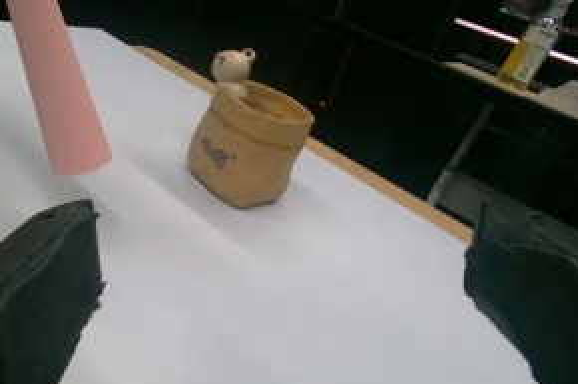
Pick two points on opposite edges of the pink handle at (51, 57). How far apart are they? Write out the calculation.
True size ≈ 2.4 cm
Opposite edges: (23, 66), (73, 52)
Size in the image = √((73 − 23)² + (66 − 52)²) = 52 px
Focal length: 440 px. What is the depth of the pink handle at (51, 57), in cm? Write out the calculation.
Depth = focal length × true size / size in the image = 440 × 2.4 / 52 = 20.3 cm
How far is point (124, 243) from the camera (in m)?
0.256
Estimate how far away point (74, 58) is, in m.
0.208
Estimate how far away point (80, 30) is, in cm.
61.2
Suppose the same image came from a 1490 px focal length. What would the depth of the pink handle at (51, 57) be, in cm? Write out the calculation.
Depth = focal length × true size / size in the image = 1490 × 2.4 / 52 = 68.8 cm
